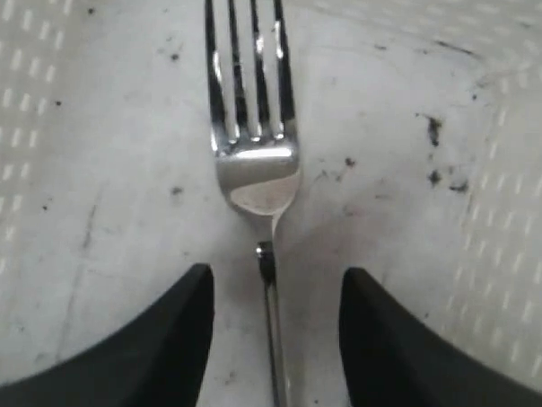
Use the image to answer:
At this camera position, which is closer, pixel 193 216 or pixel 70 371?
pixel 70 371

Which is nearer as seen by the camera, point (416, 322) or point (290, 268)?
point (416, 322)

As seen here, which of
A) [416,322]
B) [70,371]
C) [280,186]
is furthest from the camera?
[280,186]

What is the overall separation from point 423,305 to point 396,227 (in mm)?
27

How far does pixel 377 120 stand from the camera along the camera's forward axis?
0.139 m

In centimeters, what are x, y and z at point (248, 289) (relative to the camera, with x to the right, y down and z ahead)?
(-0.8, 2.8, 14.6)

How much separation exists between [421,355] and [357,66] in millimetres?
91

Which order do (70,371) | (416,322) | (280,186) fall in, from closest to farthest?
(70,371) → (416,322) → (280,186)

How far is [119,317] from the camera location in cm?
14.9

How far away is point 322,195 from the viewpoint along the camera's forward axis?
13.9 cm

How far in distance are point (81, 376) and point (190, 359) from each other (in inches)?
1.28

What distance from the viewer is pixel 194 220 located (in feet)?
0.465

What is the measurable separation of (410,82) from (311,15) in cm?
3.7

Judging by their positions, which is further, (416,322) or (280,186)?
(280,186)

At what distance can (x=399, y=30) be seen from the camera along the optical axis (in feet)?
0.443

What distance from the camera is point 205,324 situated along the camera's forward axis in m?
0.107

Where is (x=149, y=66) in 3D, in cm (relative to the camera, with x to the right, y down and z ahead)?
(-3.8, -4.3, 13.7)

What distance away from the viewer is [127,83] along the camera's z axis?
139 mm

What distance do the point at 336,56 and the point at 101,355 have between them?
0.106m

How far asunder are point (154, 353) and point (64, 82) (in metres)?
0.102

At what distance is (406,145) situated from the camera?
0.140 metres

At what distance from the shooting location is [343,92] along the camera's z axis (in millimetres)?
138

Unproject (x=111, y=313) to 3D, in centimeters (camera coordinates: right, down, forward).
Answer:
(-5.3, 3.6, 14.9)
